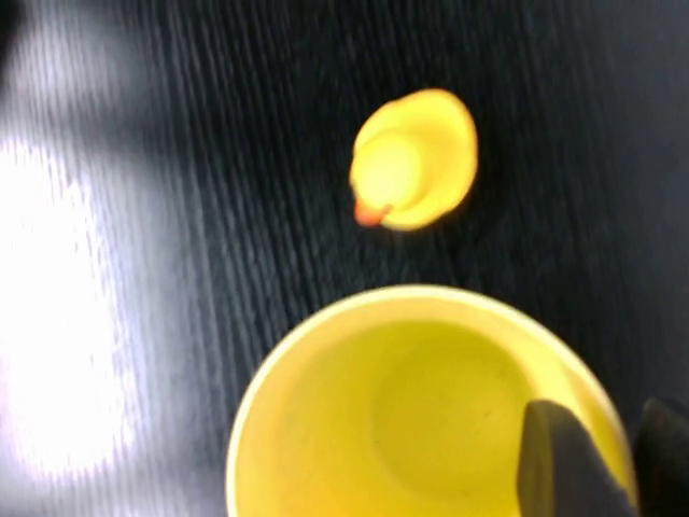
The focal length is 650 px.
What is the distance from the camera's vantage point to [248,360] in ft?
1.019

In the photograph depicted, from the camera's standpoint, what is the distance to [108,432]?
1.048 feet

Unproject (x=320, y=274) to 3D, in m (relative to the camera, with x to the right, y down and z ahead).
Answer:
(-0.007, 0.004, 0.307)

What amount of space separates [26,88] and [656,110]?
0.306m

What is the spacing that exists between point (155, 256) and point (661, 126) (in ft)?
0.780

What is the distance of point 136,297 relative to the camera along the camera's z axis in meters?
0.322

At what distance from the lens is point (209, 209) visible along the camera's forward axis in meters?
0.320

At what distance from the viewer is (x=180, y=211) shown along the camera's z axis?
32.4 cm

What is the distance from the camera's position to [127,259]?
1.067 ft

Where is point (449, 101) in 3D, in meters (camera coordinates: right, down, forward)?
(0.050, -0.073, 0.289)

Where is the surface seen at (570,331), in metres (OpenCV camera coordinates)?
(0.100, 0.028, 0.279)

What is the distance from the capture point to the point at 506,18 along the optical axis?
29.5 cm

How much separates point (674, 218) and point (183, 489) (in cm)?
25.1

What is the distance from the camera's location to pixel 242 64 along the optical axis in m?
0.321

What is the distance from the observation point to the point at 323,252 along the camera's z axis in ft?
1.008

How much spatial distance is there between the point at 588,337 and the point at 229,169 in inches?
7.16

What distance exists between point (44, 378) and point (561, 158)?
0.883 ft

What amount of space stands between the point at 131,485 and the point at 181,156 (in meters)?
0.162
